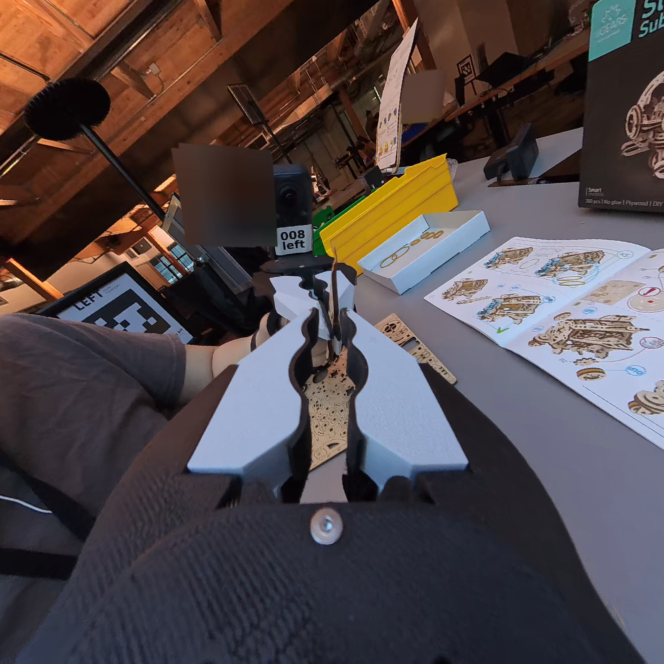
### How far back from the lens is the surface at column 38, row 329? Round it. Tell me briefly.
It's roughly 0.3 m from the lens.

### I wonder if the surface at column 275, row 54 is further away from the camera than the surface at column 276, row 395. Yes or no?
yes

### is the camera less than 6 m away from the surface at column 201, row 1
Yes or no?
yes

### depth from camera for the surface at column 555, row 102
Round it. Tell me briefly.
I'd estimate 3.3 m.

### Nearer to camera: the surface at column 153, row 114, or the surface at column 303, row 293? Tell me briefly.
I'd say the surface at column 303, row 293.

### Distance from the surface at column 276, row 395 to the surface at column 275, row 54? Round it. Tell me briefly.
They're about 5.8 m apart.

